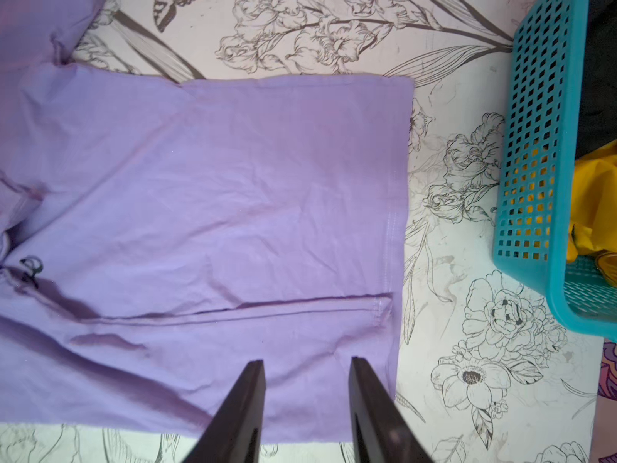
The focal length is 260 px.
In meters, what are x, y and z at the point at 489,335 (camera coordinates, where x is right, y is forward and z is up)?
(0.218, 0.315, -0.116)

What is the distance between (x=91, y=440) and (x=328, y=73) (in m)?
0.447

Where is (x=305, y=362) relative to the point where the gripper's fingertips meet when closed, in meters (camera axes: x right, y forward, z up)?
(-0.004, 0.196, -0.087)

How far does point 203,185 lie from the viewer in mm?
281

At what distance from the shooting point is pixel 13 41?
263 mm

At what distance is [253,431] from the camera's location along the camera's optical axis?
8.4 centimetres

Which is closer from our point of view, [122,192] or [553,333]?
[122,192]

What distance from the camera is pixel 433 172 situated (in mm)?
308

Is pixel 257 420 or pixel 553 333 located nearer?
pixel 257 420

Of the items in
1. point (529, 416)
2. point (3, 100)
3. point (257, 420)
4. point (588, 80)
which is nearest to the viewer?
point (257, 420)

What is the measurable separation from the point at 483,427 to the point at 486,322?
116 mm

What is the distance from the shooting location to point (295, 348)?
0.956ft

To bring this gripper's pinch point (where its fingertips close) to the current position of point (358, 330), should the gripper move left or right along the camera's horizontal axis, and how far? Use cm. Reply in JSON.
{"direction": "right", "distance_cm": 5.6}

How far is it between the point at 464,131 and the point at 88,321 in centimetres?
46.4

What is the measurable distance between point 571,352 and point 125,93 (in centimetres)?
59.2

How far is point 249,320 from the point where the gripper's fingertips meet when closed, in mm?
205

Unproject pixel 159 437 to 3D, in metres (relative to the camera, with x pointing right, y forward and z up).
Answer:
(-0.157, 0.278, -0.203)

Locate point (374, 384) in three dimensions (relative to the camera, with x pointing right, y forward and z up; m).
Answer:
(0.020, 0.080, -0.043)

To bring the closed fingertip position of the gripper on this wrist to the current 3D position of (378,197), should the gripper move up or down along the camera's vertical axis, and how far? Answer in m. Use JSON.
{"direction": "up", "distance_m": 0.086}

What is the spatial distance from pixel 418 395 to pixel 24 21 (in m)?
0.571

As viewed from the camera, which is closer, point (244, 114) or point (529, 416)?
point (244, 114)

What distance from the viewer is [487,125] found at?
0.315 meters

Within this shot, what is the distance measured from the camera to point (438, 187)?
12.16 inches

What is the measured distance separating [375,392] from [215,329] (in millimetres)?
245

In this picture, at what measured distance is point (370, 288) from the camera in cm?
29.9

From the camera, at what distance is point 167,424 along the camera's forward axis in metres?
0.278

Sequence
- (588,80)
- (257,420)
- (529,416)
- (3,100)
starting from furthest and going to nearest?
(529,416)
(3,100)
(588,80)
(257,420)
